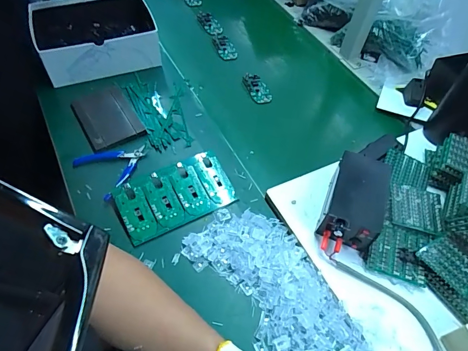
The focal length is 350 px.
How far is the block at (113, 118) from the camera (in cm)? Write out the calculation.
Endpoints: (94, 90), (121, 143)
Actual size ≈ 11.2 cm
Apparent size = √((121 - 94)² + (143 - 90)²) = 59 px
Depth = focal length · actual size / apparent size = 350 · 11.2 / 59 = 66.4 cm
